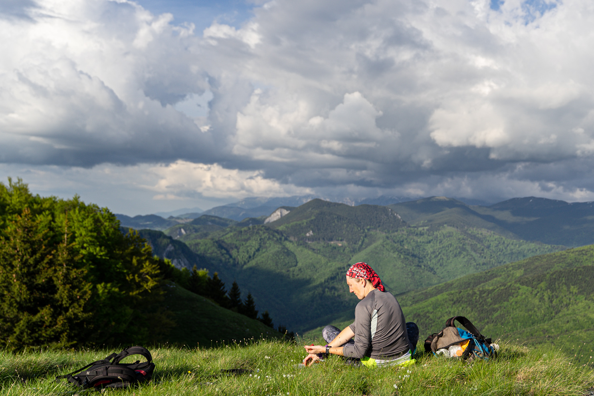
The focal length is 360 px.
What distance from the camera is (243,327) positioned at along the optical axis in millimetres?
53968

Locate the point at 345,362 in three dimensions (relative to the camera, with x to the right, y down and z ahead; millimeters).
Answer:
(995, 3284, 7078)

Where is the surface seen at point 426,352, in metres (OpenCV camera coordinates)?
(2.94, 3.49, 7.87)

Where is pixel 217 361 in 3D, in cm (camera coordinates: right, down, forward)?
(-180, 379, 848)

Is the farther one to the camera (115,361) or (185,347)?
(185,347)

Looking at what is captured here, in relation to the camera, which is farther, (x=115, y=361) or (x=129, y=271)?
(x=129, y=271)

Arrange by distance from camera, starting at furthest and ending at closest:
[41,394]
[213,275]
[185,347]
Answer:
[213,275]
[185,347]
[41,394]

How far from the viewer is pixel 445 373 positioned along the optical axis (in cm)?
569

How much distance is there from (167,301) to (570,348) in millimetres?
55646

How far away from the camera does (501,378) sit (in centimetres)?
528

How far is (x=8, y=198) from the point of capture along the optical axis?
3332cm

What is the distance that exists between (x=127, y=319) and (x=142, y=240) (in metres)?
12.2

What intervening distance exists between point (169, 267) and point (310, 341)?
222ft

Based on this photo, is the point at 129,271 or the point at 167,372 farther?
the point at 129,271

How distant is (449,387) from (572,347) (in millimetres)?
6296

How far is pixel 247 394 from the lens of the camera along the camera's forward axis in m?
5.01

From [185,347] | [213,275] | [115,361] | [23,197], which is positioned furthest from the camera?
[213,275]

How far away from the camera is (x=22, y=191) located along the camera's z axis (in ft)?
119

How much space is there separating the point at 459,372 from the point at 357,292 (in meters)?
2.39

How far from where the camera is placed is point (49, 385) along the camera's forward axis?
5531 mm

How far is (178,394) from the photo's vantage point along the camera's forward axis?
485 cm

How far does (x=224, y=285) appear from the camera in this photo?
7958 cm

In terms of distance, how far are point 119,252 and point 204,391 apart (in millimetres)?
35459
